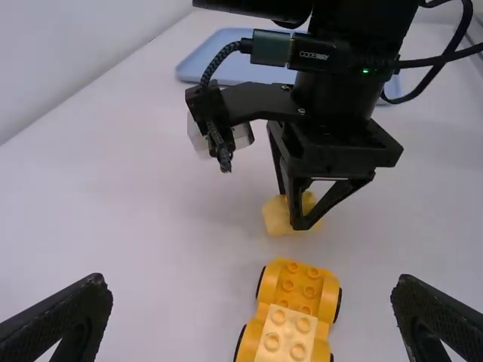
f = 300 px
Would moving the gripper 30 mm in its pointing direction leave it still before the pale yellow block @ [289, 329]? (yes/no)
Yes
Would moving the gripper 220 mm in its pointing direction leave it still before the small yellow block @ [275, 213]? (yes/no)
No
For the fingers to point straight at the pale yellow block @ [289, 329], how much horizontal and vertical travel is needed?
Right 25 mm / down 89 mm
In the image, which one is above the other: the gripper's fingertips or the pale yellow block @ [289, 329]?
The gripper's fingertips
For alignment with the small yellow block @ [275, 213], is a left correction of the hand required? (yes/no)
No
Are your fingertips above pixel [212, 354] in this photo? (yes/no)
Yes
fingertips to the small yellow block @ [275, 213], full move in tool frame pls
Right 24 mm / down 66 mm / forward 154 mm
